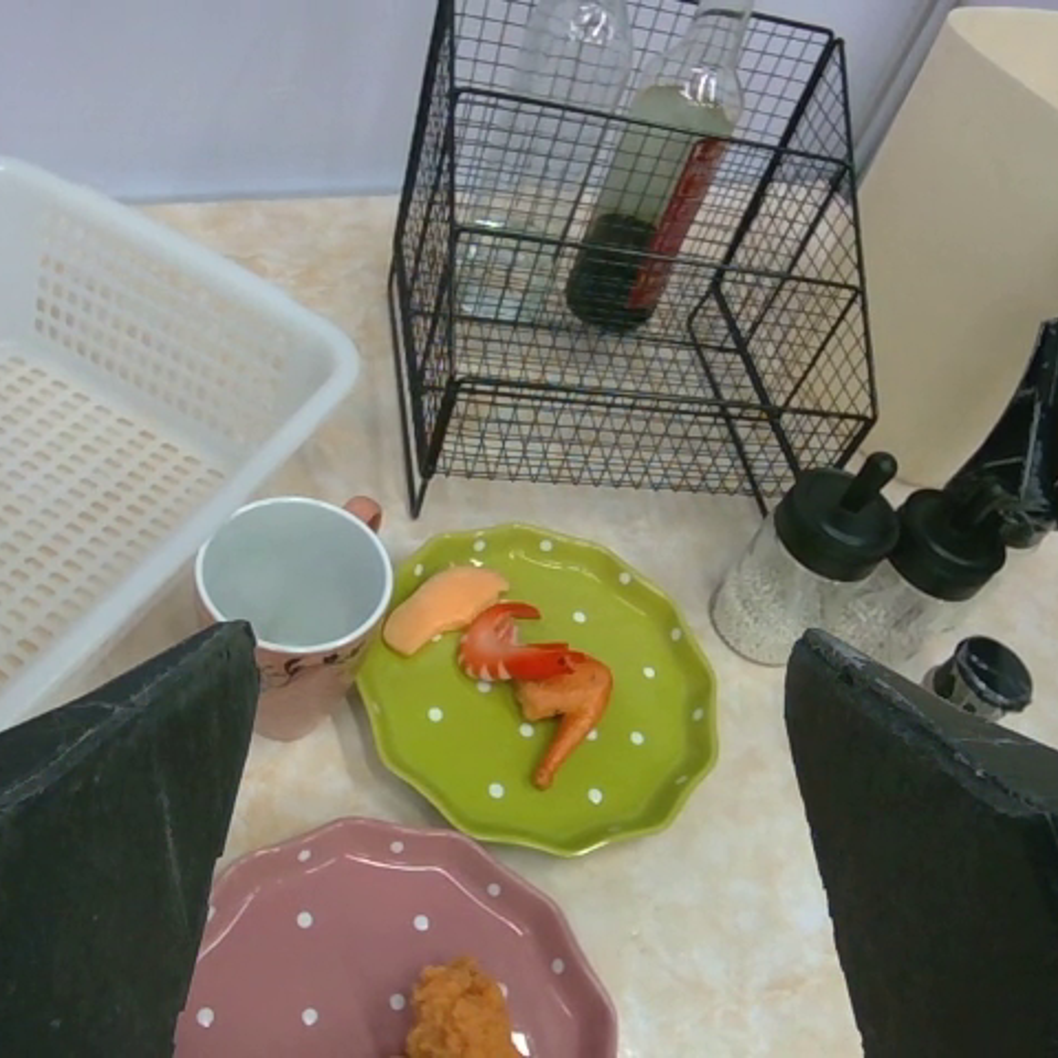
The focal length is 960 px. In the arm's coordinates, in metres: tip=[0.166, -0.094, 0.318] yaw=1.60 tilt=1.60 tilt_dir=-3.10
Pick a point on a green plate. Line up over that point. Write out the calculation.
Green plate: pixel (459, 748)
Spot straight below the gripper: below the image
Offset right in the image ~ 0.045 m
Offset up in the image ~ 0.150 m
Image right, in the arm's axes = (cos(yaw), sin(yaw)) = (cos(1.60), sin(1.60)) = (-0.029, 1.000)
Image up, in the arm's axes = (-sin(yaw), cos(yaw)) = (-1.000, -0.029)
Move = offset right * image right + offset up * image up = 0.045 * (-0.029, 1.000) + 0.150 * (-1.000, -0.029) = (-0.151, 0.041) m
Goal = tip + move = (0.166, -0.094) + (-0.151, 0.041) = (0.015, -0.053) m
Length of the move = sqrt((-0.151)**2 + 0.041**2) = 0.156 m
Lined up to begin with (within 0.02 m)? 0.156 >= 0.02, so no
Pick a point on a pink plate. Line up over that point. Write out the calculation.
Pink plate: pixel (355, 904)
Spot straight below the gripper: below the image
Offset right in the image ~ 0.003 m
Offset up in the image ~ 0.068 m
Image right, in the arm's axes = (cos(yaw), sin(yaw)) = (cos(1.60), sin(1.60)) = (-0.029, 1.000)
Image up, in the arm's axes = (-sin(yaw), cos(yaw)) = (-1.000, -0.029)
Move = offset right * image right + offset up * image up = 0.003 * (-0.029, 1.000) + 0.068 * (-1.000, -0.029) = (-0.068, 0.001) m
Goal = tip + move = (0.166, -0.094) + (-0.068, 0.001) = (0.098, -0.093) m
Length of the move = sqrt((-0.068)**2 + 0.001**2) = 0.068 m
Lined up to begin with (within 0.02 m)? 0.068 >= 0.02, so no
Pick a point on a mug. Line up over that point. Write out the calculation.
Mug: pixel (292, 563)
Spot straight below the gripper: below the image
Offset right in the image ~ -0.049 m
Offset up in the image ~ 0.199 m
Image right, in the arm's axes = (cos(yaw), sin(yaw)) = (cos(1.60), sin(1.60)) = (-0.029, 1.000)
Image up, in the arm's axes = (-sin(yaw), cos(yaw)) = (-1.000, -0.029)
Move = offset right * image right + offset up * image up = -0.049 * (-0.029, 1.000) + 0.199 * (-1.000, -0.029) = (-0.198, -0.055) m
Goal = tip + move = (0.166, -0.094) + (-0.198, -0.055) = (-0.032, -0.149) m
Length of the move = sqrt((-0.198)**2 + (-0.055)**2) = 0.205 m
Lined up to begin with (within 0.02 m)? 0.205 >= 0.02, so no
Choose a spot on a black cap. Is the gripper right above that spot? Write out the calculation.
Black cap: pixel (836, 527)
Spot straight below the gripper: below the image
Offset right in the image ~ 0.219 m
Offset up in the image ~ 0.245 m
Image right, in the arm's axes = (cos(yaw), sin(yaw)) = (cos(1.60), sin(1.60)) = (-0.029, 1.000)
Image up, in the arm's axes = (-sin(yaw), cos(yaw)) = (-1.000, -0.029)
Move = offset right * image right + offset up * image up = 0.219 * (-0.029, 1.000) + 0.245 * (-1.000, -0.029) = (-0.251, 0.212) m
Goal = tip + move = (0.166, -0.094) + (-0.251, 0.212) = (-0.085, 0.118) m
Length of the move = sqrt((-0.251)**2 + 0.212**2) = 0.329 m
Lined up (within 0.02 m)? 0.329 >= 0.02, so no
